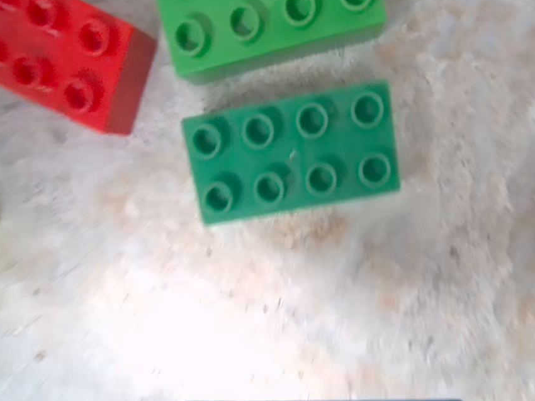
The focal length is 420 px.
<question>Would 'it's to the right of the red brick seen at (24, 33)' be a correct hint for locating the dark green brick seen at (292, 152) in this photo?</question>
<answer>Yes</answer>
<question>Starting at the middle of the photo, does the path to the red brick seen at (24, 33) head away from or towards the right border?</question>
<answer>Away from</answer>
